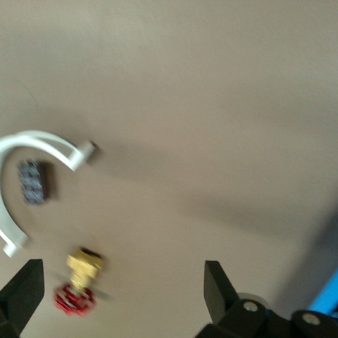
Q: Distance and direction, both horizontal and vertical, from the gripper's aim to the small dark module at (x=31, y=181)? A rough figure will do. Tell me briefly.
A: Just 11 cm to the left and 4 cm up.
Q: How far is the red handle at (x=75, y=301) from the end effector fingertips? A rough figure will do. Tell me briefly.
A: 21 cm in a straight line.
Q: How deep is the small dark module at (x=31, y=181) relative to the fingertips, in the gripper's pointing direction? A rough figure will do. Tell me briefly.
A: Roughly 14 cm ahead of the tips.
